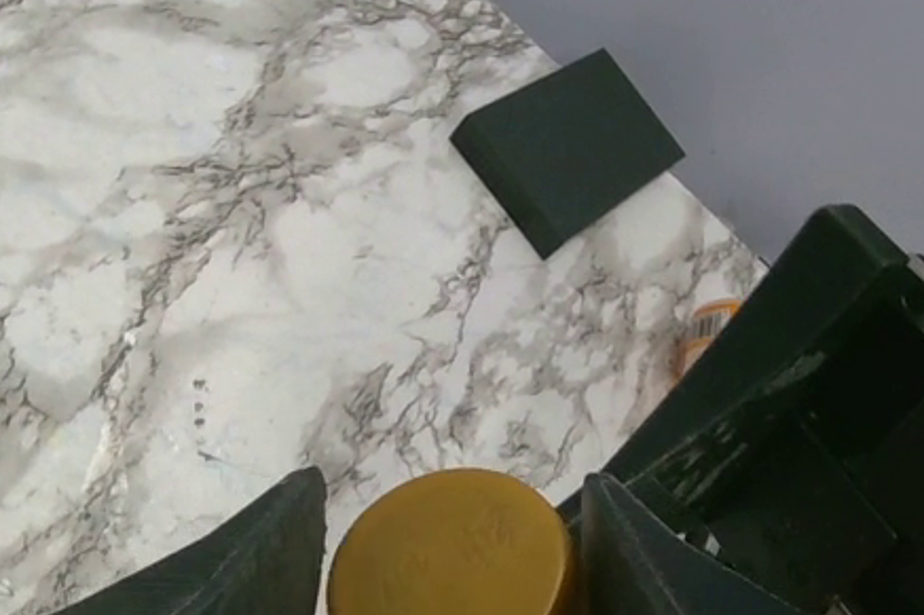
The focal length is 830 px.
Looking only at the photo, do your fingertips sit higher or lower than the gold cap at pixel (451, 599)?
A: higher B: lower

A

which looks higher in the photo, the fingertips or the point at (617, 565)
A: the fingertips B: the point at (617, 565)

A

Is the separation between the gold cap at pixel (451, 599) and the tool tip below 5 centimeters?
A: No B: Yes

B

